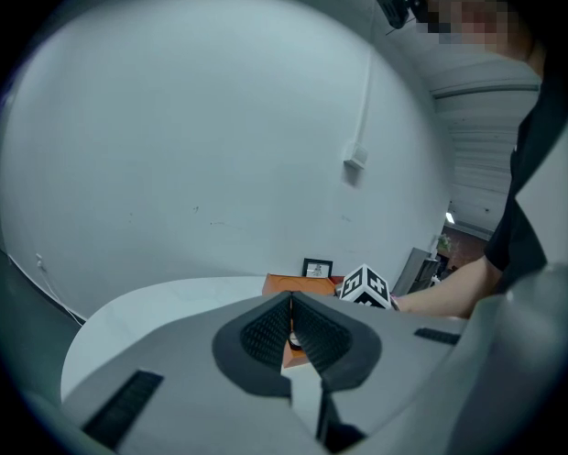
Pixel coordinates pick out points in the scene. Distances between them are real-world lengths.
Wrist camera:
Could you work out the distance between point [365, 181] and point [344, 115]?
30.8 cm
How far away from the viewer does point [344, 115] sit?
45.3 cm
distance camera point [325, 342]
6.7 cm
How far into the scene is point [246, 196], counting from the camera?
44.7 cm
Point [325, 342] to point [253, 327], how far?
4.4 cm
